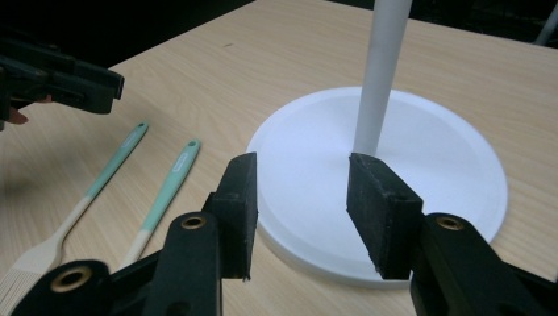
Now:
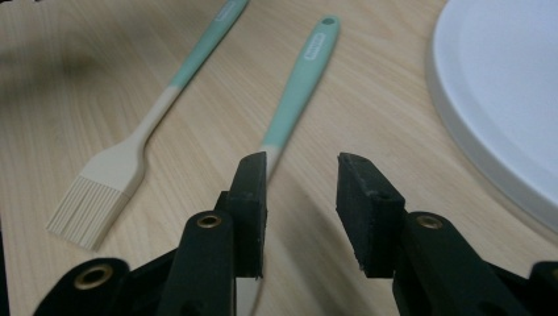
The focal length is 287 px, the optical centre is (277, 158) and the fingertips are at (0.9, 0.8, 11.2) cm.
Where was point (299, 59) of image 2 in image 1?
[170, 171]
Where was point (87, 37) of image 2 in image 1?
[26, 163]
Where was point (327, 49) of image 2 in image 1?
[188, 163]
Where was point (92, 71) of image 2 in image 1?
[28, 190]
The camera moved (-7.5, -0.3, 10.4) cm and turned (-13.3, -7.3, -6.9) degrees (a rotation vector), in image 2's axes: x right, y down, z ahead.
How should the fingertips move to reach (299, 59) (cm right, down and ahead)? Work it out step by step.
Match in image 1: (170, 171)
Lens distortion: small
Without the rotation = (170, 171) rotated by (13.3, 7.3, 6.9) degrees = (211, 94)
Disparity in x = 211 - 299 = -88 px
Pixels from centre = 211 - 277 = -66 px
Depth = (focal length · move right - pixels from centre · move ahead) / disparity = (287 · (-7.5) - (-66) · 10.4) / (-88) = (-2152.5 - (-686.4)) / (-88) = -1466.1 / (-88) = 16.7 cm
Right of the camera = (x - centre x) · depth / focal length = (299 - 277) · 16.7 / 287 = 1.3 cm
Down from the camera = (y - centre y) · depth / focal length = (59 - 158) · 16.7 / 287 = -5.8 cm
From the fingertips = (right, down, depth) - fingertips = (1.3, -5.8, 16.7) - (0.9, 0.8, 11.2) = (0.4, -6.6, 5.5) cm
Between the fingers? no
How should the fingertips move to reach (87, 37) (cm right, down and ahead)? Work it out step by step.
Match in image 1: (26, 163)
Lens distortion: small
Without the rotation = (26, 163) rotated by (13.3, 7.3, 6.9) degrees = (82, 72)
Disparity in y = 72 - 37 = 35 px
Pixels from centre = 72 - 158 = -86 px
Depth = (focal length · move down - pixels from centre · move ahead) / disparity = (287 · (-0.3) - (-86) · 10.4) / 35 = (-86.1 - (-894.4)) / 35 = 808.3 / 35 = 23.1 cm
Right of the camera ≈ -15.5 cm
Down from the camera ≈ -9.9 cm
From the fingertips = (right, down, depth) - fingertips = (-15.5, -9.9, 23.1) - (0.9, 0.8, 11.2) = (-16.4, -10.7, 11.9) cm
Between the fingers? no
